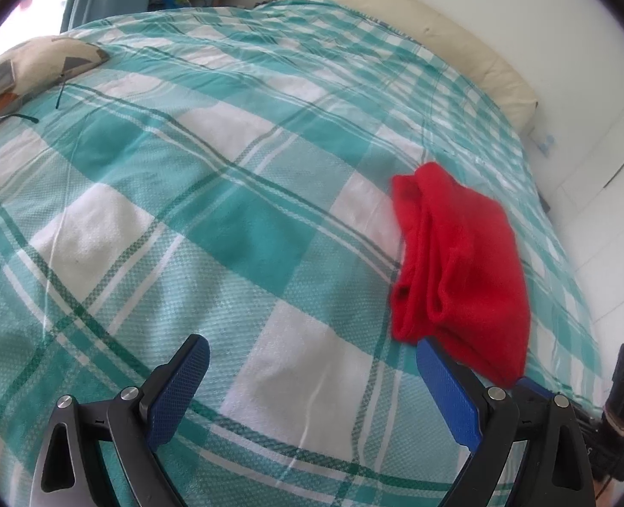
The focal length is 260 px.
| pixel [517, 288] depth | 8.5 inches |
| pixel [134, 222] depth estimate | 5.6 inches |
| range to pixel [311, 72] | 16.4 inches |
| depth of pixel [324, 83] | 15.5 inches |
| real distance pixel [450, 396] to pixel [324, 83] | 18.6 inches |
